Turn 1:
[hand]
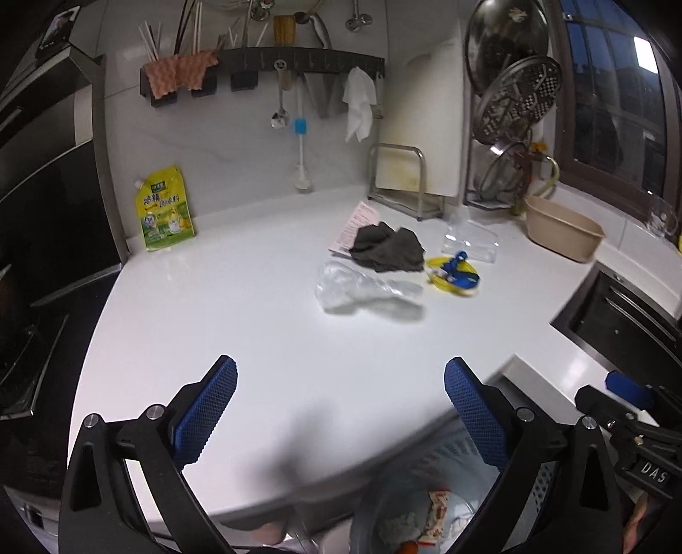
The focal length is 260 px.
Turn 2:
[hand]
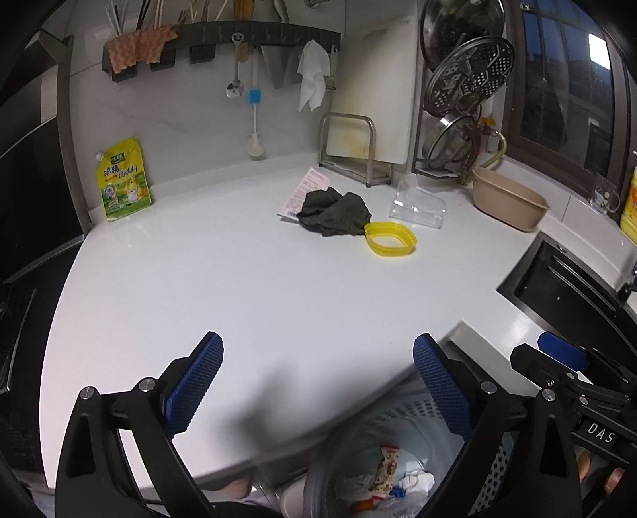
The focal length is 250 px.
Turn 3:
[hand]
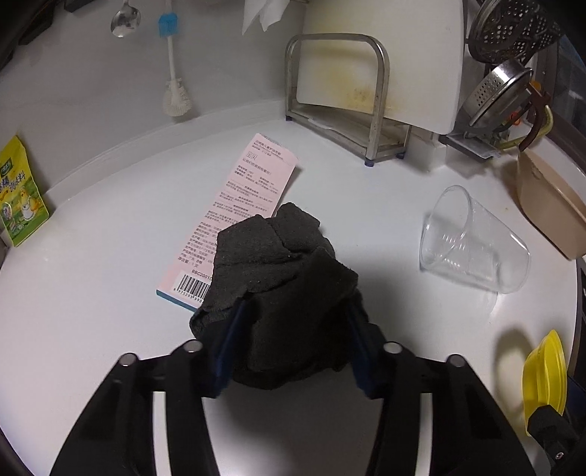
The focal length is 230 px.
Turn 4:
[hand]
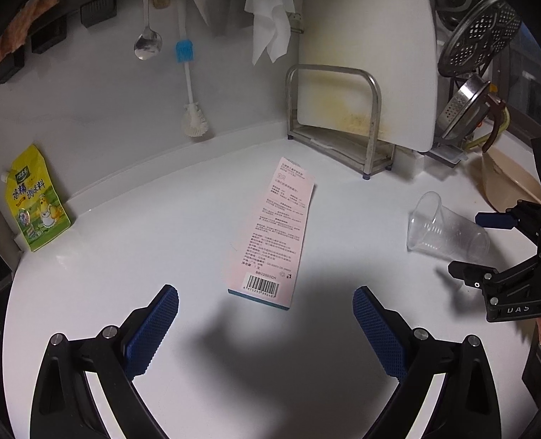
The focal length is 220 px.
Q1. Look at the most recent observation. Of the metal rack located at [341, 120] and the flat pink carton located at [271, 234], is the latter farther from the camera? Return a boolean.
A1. False

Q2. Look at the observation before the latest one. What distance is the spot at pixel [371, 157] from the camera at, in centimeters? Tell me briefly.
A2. Estimated at 26.5 cm.

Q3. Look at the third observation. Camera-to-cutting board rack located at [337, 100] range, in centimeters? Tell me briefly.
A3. Somewhere near 27.9 cm.

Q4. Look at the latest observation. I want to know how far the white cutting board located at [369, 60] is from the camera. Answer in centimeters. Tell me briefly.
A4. Somewhere near 23.1 cm.

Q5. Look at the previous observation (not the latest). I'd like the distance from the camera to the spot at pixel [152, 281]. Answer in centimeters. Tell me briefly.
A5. I'd estimate 15.5 cm.

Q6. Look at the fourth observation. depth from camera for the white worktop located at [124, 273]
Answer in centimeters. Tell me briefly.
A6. Maybe 20.3 cm.

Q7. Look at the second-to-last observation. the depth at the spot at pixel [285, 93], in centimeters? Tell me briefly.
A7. 36.3 cm from the camera.

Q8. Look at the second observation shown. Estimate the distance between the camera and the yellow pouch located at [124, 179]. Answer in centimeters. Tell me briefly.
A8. I'd estimate 40.4 cm.

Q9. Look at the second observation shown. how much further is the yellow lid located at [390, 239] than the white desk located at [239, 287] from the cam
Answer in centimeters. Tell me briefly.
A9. The gap is 9.6 cm.

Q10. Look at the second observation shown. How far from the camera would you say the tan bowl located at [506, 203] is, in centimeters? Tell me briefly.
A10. Its depth is about 42.0 cm.

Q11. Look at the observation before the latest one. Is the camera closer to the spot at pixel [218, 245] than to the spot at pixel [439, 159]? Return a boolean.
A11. True

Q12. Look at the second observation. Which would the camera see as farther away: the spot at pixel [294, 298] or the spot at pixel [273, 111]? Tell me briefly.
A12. The spot at pixel [273, 111] sits farther back.

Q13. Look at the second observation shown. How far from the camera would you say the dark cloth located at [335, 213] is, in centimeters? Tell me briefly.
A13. It's about 34.6 cm away.

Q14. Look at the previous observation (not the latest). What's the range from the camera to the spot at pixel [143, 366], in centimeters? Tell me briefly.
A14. Roughly 6.3 cm from the viewpoint.

